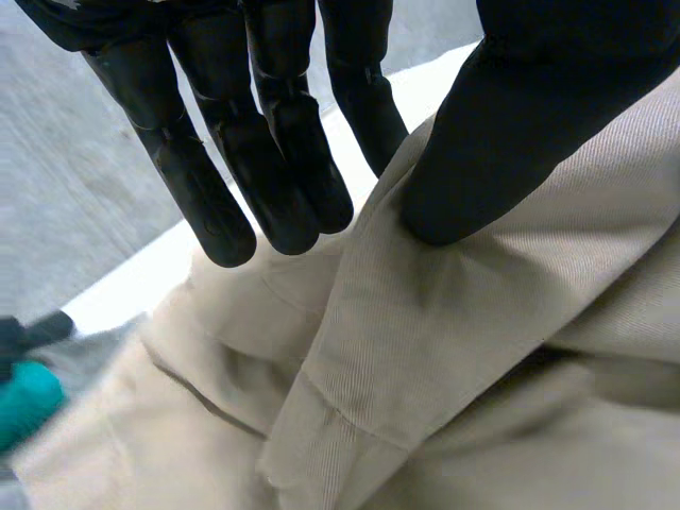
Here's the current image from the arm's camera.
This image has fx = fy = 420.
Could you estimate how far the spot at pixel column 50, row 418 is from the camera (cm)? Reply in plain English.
Around 25.2 centimetres.

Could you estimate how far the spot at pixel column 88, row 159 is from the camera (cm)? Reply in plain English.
Around 59.2 centimetres.

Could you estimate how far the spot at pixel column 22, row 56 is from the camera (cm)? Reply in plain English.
Around 53.4 centimetres.

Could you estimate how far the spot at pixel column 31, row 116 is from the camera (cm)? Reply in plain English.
Around 54.5 centimetres.

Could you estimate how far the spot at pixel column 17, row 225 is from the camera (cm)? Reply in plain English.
Around 54.6 centimetres.

